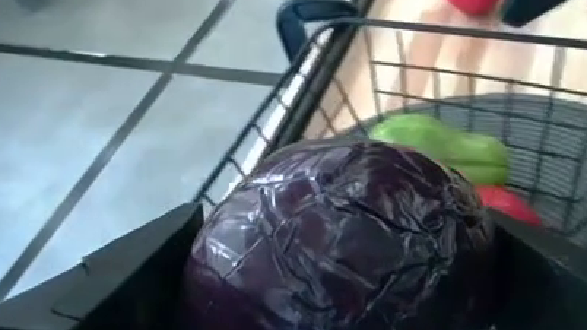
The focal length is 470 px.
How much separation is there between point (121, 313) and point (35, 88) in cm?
263.1

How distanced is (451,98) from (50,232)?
1.649 metres

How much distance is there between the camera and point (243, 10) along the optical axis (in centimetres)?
221.3

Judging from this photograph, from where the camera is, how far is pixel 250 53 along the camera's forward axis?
1.993 meters

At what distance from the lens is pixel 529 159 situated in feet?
1.187

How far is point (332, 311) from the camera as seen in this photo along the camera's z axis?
73mm

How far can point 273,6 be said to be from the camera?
2.153 m

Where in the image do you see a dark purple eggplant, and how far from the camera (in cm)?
(335, 266), 7.4 cm

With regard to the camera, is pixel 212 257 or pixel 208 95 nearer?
pixel 212 257

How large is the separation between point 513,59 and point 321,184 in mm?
416

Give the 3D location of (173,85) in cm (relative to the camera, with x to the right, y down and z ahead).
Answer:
(-51.4, -34.1, 201.7)

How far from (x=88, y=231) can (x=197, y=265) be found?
1719 mm

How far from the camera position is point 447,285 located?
0.078 m

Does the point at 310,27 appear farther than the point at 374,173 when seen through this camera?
Yes

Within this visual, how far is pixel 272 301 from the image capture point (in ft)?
0.245

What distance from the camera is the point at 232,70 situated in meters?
1.953

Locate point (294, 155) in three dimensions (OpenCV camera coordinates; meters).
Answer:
(0.000, -0.002, 0.089)

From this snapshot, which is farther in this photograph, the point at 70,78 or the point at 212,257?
the point at 70,78
